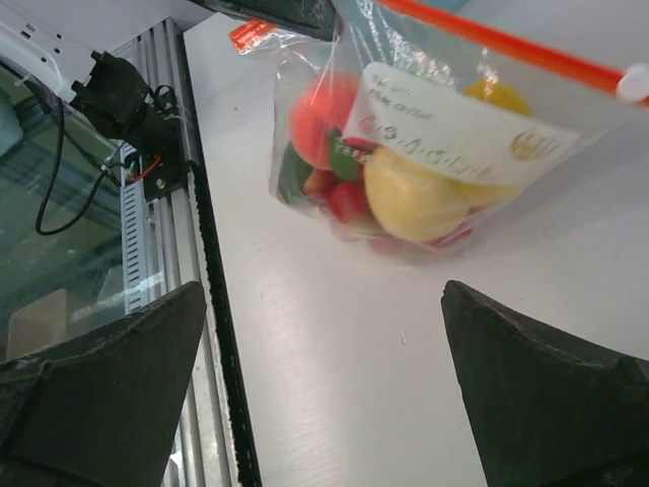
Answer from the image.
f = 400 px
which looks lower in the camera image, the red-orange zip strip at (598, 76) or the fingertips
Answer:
the fingertips
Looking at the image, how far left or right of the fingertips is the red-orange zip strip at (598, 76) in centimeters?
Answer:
12cm to the right
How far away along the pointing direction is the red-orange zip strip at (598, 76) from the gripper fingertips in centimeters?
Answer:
around 8cm
